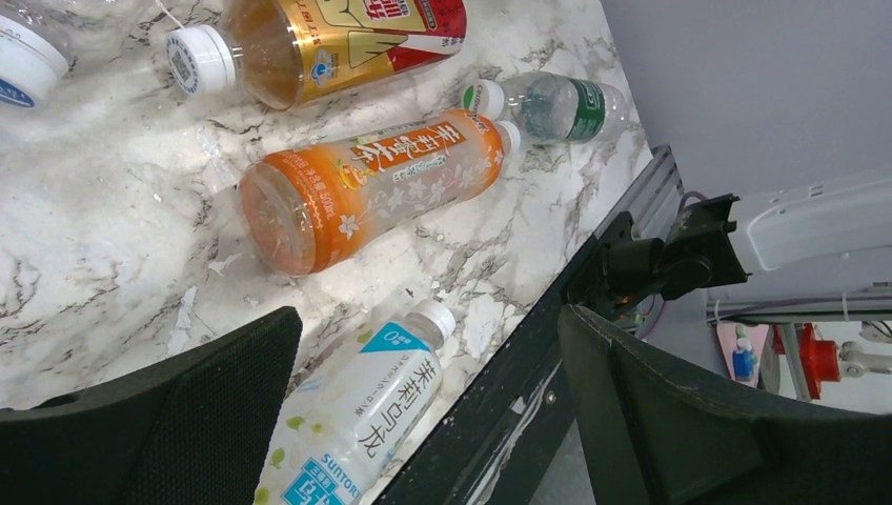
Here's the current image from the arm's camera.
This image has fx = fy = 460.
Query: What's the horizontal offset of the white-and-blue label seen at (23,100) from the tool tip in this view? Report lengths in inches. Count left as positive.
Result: 6.0
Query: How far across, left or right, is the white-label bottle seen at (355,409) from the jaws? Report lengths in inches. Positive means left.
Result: 1.5
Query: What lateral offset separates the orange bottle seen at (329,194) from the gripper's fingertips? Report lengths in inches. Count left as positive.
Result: 2.0
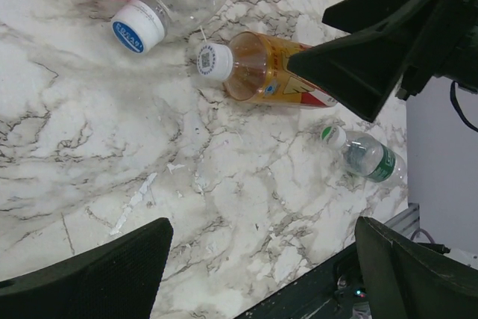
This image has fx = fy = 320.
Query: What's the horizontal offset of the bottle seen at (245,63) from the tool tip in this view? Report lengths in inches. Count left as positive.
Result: 0.8
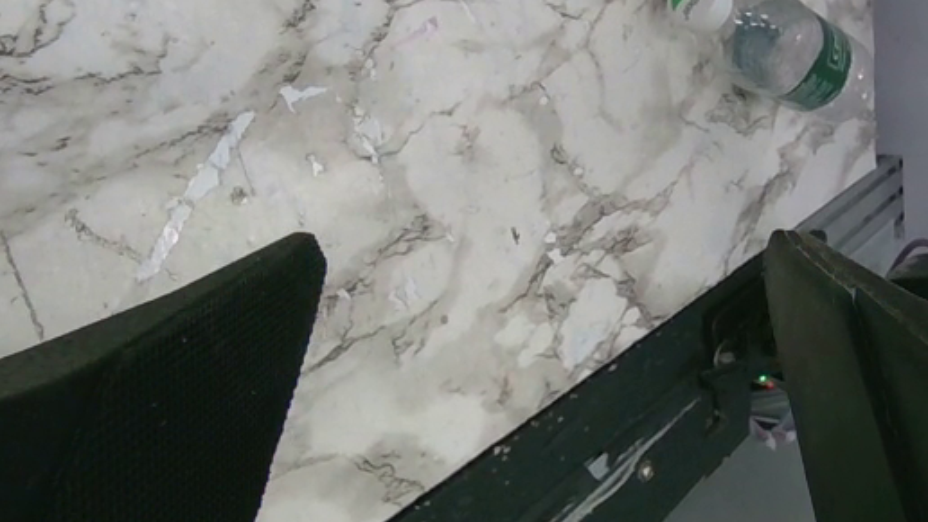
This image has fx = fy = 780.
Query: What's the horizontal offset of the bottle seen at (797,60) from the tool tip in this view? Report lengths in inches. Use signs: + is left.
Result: -5.6
